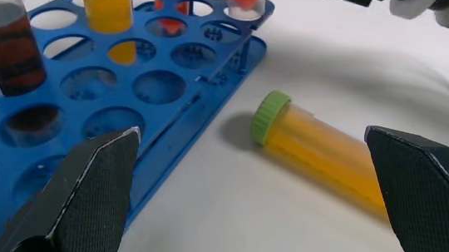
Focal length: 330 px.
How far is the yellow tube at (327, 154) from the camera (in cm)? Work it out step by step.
Actual size ~ 3.3 cm
Edge pixels: (313, 179), (342, 132)
Size in pixels = sqrt((342 - 313)**2 + (179 - 132)**2) = 55 px
Distance = focal length * actual size / size in pixels = 330 * 3.3 / 55 = 19.8 cm
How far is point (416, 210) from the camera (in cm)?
7.5
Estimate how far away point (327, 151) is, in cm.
18.6
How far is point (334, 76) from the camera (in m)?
0.269
